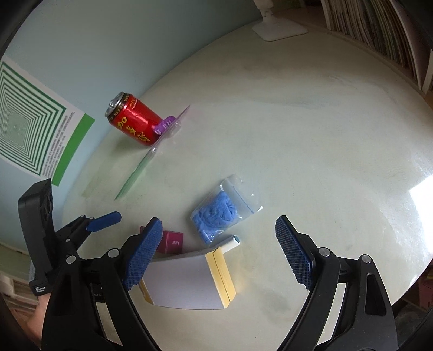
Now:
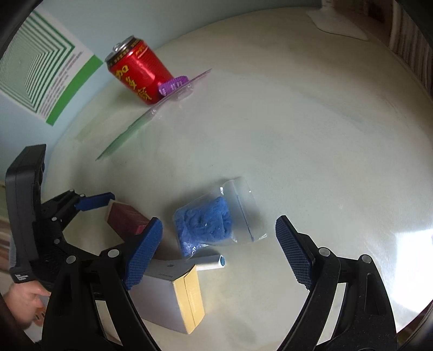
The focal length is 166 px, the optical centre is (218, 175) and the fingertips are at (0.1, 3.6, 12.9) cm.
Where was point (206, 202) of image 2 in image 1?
[212, 197]
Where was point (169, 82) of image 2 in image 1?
[161, 123]
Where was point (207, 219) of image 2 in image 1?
[216, 208]
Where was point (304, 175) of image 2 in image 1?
[278, 157]
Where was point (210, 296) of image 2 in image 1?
[236, 273]
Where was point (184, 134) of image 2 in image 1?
[183, 159]
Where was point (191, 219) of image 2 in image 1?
[204, 213]
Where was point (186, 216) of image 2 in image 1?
[200, 213]
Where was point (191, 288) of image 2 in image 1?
[220, 264]
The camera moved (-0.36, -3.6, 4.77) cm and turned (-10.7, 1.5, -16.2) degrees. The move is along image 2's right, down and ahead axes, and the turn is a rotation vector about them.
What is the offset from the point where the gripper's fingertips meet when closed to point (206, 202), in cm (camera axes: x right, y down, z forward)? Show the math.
Match in image 1: (212, 197)
Lens distortion: small
Corrected for the turn = (212, 197) rotated by (10.7, -1.5, 16.2) degrees = (206, 163)
Disparity in y = 163 − 202 = -39 px
Pixels from centre = 163 − 175 = -12 px
Depth = (focal length × move down − pixels from centre × move ahead) ÷ disparity = (166 × (-3.6) − (-12) × 4.77) ÷ (-39) = (-597.6 − (-57.24)) ÷ (-39) = -540.36 ÷ (-39) = 13.9 cm
Right of the camera = (x − centre x) × depth ÷ focal length = (206 − 218) × 13.9 ÷ 166 = -1.0 cm
Down from the camera = (y − centre y) × depth ÷ focal length = (202 − 175) × 13.9 ÷ 166 = 2.3 cm
From the fingertips = (right, down, depth) − fingertips = (-1.0, 2.3, 13.9) − (0.1, 3.6, 12.9) = (-1.1, -1.3, 1.0) cm
Between the fingers? maybe
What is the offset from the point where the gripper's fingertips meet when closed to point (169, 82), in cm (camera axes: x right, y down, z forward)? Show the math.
Match in image 1: (161, 123)
Lens distortion: too large to triangulate
Depth by eye ≈ 19.6 cm
Right of the camera ≈ -6.8 cm
Down from the camera ≈ -13.0 cm
From the fingertips = (right, down, depth) − fingertips = (-6.8, -13.0, 19.6) − (0.1, 3.6, 12.9) = (-6.9, -16.6, 6.7) cm
Between the fingers? no
